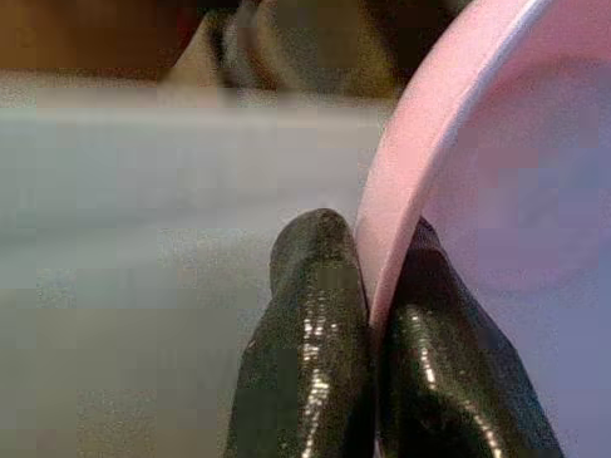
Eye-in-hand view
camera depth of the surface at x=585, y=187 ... 13 centimetres
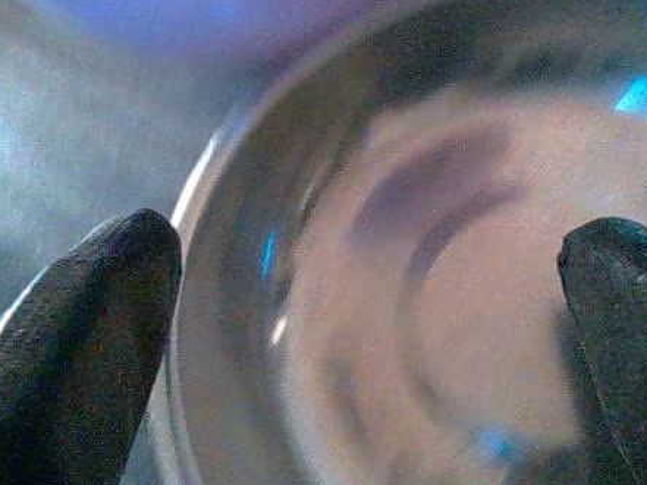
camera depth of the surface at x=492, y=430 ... 11 centimetres
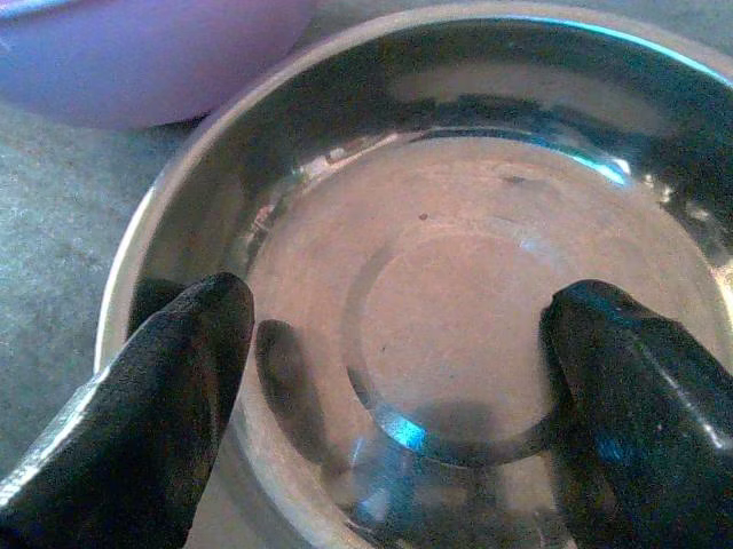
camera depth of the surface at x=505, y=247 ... 11 centimetres
